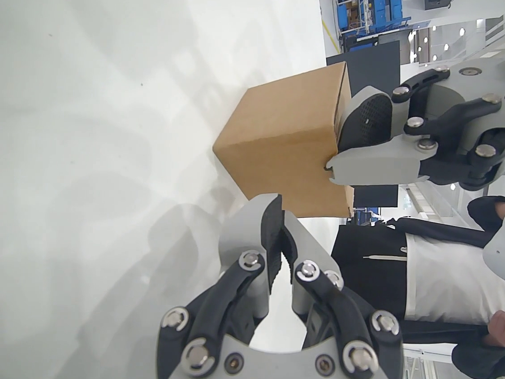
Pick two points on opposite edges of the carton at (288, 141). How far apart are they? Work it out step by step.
Physical size: about 8.5 cm
Edges: (214, 143), (336, 140)
Apparent size = sqrt((336 - 214)^2 + (143 - 140)^2) = 122 px
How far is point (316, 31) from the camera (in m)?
0.408
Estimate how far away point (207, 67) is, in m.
0.148
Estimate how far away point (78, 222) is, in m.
0.081
